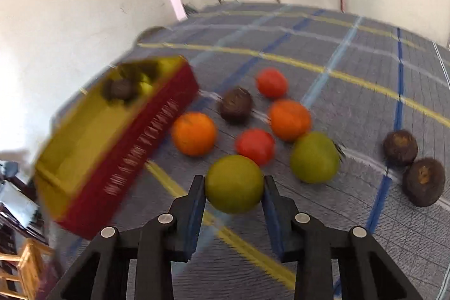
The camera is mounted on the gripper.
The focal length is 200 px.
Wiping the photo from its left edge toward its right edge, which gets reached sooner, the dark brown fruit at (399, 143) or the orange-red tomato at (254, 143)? the orange-red tomato
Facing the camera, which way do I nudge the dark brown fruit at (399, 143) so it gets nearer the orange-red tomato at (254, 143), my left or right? right
